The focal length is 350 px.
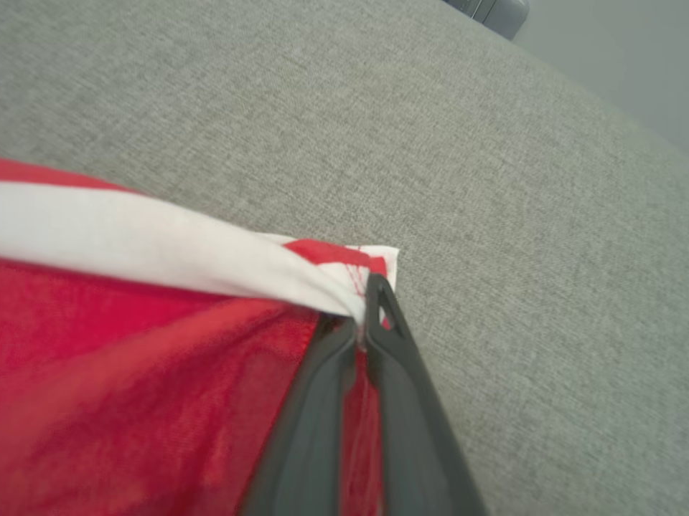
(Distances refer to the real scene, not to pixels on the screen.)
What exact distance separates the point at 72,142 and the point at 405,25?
0.137 meters

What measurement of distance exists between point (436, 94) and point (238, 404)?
13.1cm

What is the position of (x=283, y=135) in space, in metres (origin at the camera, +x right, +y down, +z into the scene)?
(-0.021, -0.042, 0.120)

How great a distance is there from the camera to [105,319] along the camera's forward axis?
0.096 metres

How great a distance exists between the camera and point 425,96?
5.47 inches

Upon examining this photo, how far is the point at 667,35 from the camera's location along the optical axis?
32.2 cm

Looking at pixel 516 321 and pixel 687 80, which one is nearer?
pixel 516 321

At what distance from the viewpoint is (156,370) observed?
91 millimetres

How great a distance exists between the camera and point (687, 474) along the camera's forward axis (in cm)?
10.9

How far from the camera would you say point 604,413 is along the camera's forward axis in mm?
110

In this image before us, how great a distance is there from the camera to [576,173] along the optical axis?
0.141 m

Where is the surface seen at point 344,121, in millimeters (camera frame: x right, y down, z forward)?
(0, -49, 127)

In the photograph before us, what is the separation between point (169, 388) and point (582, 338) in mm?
128

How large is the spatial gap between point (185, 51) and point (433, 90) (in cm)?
9.4

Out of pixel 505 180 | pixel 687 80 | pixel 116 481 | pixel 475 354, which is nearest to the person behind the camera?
pixel 116 481

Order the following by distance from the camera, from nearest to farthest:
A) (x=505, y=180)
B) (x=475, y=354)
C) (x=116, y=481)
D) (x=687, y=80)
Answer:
(x=116, y=481) < (x=475, y=354) < (x=505, y=180) < (x=687, y=80)

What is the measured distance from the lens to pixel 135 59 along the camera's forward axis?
0.119 meters

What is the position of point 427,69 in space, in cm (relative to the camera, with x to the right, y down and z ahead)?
(3.4, -7.8, 14.5)

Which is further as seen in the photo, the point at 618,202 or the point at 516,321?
the point at 618,202

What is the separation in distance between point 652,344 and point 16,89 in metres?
0.231

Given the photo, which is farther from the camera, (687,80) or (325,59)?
(687,80)

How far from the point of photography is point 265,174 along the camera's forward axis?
0.114m
